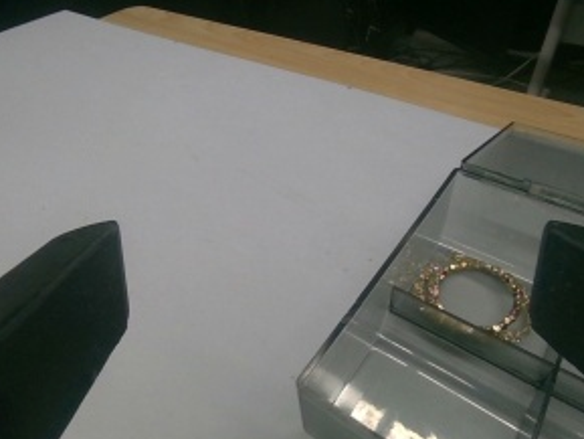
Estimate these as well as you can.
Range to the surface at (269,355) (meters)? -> Roughly 0.183m.
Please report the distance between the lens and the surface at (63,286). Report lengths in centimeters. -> Roughly 6.7cm.
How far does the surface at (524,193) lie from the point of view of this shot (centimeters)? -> It's 18.7cm away.
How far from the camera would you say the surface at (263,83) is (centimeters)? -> It's about 36.2cm away.
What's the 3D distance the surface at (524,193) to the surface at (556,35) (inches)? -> It comes to 61.6in.
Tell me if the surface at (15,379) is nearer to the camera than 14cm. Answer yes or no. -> yes
